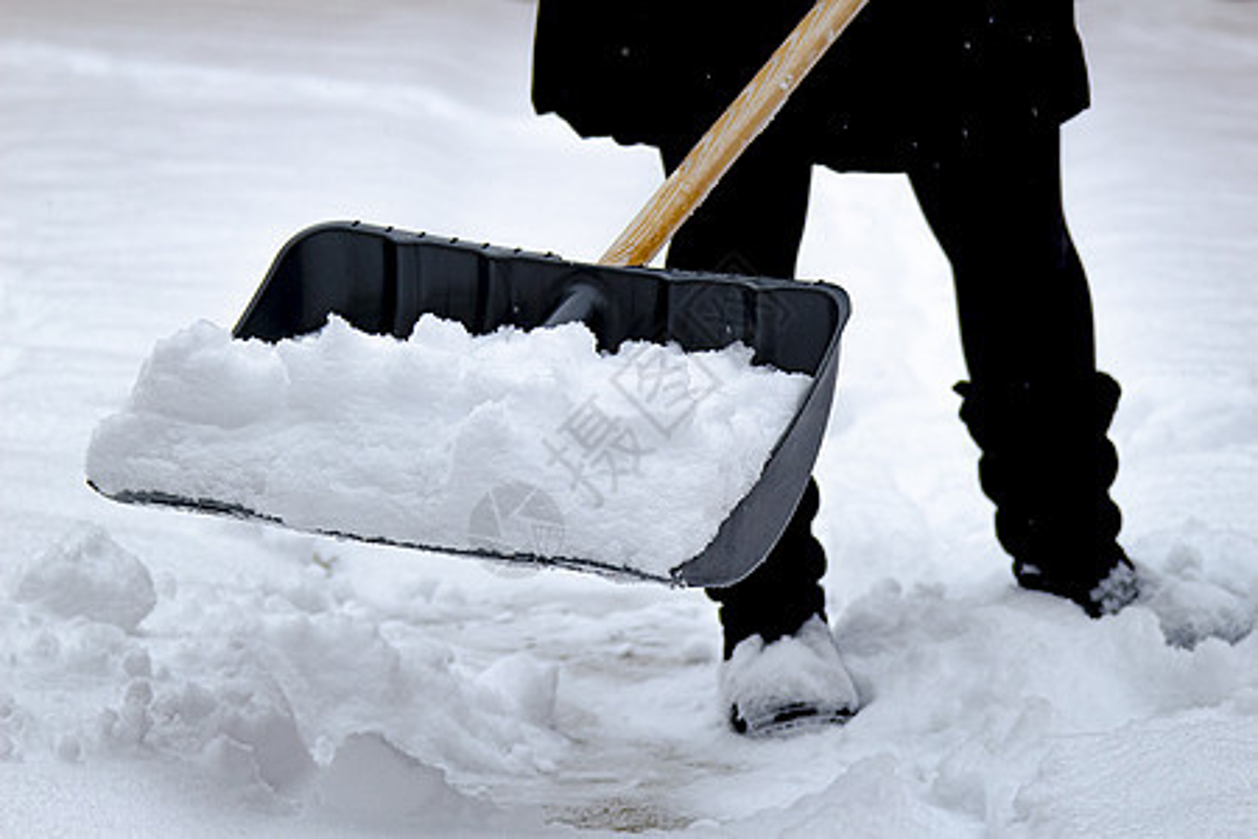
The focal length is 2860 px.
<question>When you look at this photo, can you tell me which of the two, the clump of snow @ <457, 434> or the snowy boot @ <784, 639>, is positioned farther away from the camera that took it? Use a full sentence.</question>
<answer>Between the clump of snow @ <457, 434> and the snowy boot @ <784, 639>, the one lying at greater depth is the snowy boot.</answer>
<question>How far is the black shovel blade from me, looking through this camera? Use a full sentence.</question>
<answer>The black shovel blade is at a depth of 2.05 m.</answer>
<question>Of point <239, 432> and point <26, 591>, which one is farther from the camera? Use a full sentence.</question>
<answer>Between point <26, 591> and point <239, 432>, the object deeper in the scene is point <26, 591>.</answer>
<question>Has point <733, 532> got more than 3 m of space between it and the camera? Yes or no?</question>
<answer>No.</answer>
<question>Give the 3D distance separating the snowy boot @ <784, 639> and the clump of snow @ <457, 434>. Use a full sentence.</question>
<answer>The distance from the snowy boot @ <784, 639> to the clump of snow @ <457, 434> is 0.50 m.</answer>
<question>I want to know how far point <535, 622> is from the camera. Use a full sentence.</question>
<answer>The scene depth at point <535, 622> is 2.46 m.</answer>
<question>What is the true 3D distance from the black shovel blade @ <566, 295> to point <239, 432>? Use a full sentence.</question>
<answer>In the real scene, the black shovel blade @ <566, 295> and point <239, 432> are separated by 0.32 m, point to point.</answer>
